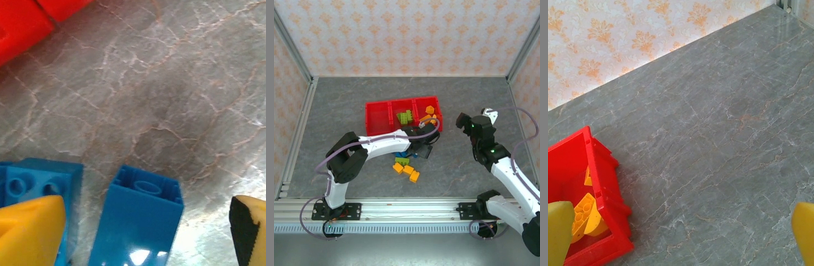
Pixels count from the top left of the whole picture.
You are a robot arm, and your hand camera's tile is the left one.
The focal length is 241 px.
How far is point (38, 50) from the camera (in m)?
0.127
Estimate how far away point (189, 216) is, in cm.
12.8
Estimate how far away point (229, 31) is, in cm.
12.0
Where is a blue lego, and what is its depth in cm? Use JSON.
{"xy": [138, 223], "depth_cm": 9.5}
